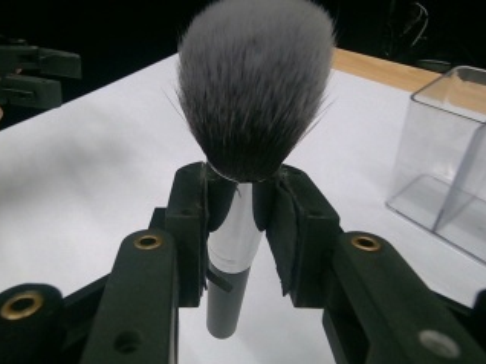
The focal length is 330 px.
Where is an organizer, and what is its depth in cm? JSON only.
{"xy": [463, 187], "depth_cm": 21.2}
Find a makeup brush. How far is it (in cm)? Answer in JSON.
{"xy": [255, 48], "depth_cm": 6.4}
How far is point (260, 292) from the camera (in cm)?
24.2
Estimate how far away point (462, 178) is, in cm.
20.9
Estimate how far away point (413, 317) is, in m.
0.05
